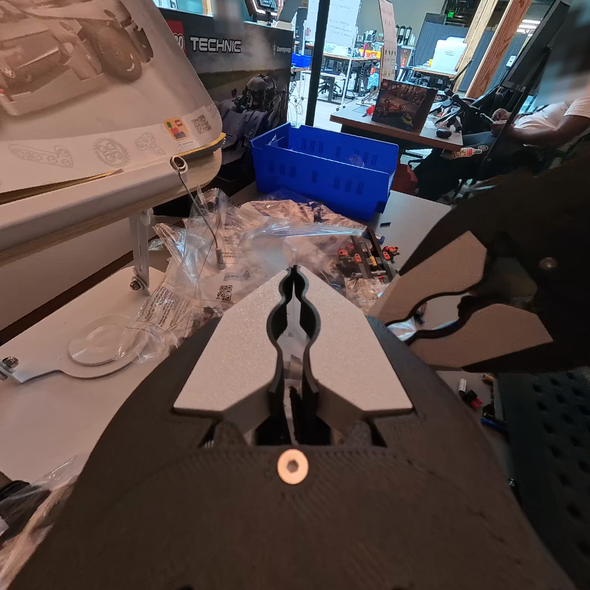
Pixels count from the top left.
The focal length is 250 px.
Question: the depth at the spot at pixel 332,52?
[A] 528 inches
[B] 175 inches
[C] 304 inches
[D] 101 inches
Answer: [B]

Question: How much distance lies between the spot at pixel 293,3 and the spot at pixel 332,52, point to point?
[A] 56 inches
[B] 104 inches
Answer: [B]

Question: Camera distance of the spot at pixel 143,353?
[A] 7 inches
[B] 5 inches
[C] 15 inches
[D] 10 inches
Answer: [D]

